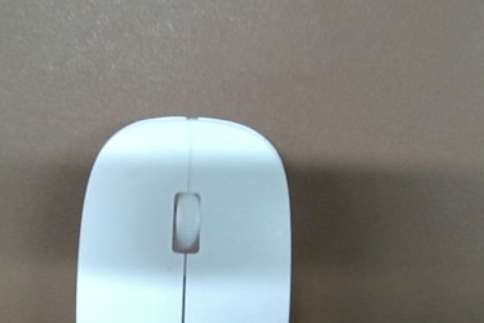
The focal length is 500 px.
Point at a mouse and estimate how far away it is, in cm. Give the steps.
Location: (182, 281)
Edge pixels: (76, 300), (289, 300)
Span in the image = 289 - 76 = 213 px
Actual span: about 5.9 cm
Depth = focal length * actual span / span in the image = 500 * 5.9 / 213 = 13.8 cm
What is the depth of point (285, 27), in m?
0.151
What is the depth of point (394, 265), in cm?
16.2
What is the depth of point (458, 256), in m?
0.162
